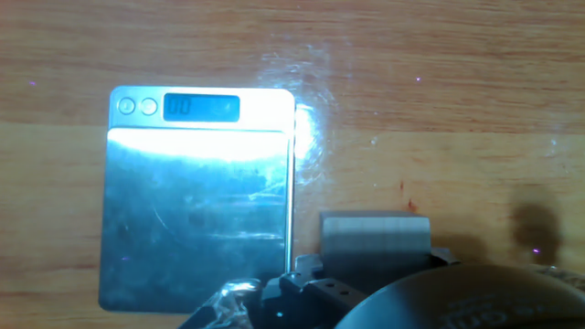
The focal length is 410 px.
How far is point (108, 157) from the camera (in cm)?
23.4
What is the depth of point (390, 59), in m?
0.246
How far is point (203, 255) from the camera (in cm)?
22.8
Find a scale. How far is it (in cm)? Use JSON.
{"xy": [197, 187], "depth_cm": 23.1}
